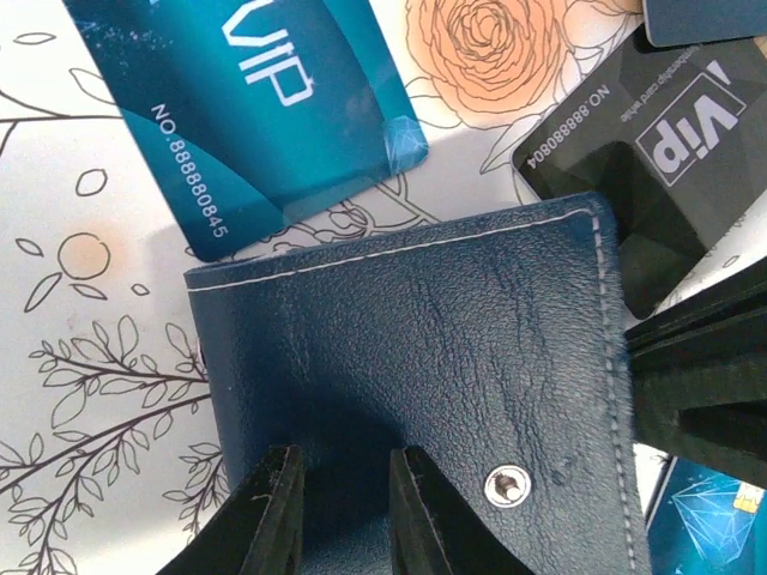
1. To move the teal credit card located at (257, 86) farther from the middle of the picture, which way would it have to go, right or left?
Left
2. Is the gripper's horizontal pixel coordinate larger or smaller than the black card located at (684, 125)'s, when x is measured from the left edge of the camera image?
Smaller
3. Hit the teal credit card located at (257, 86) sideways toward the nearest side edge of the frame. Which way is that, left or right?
Left
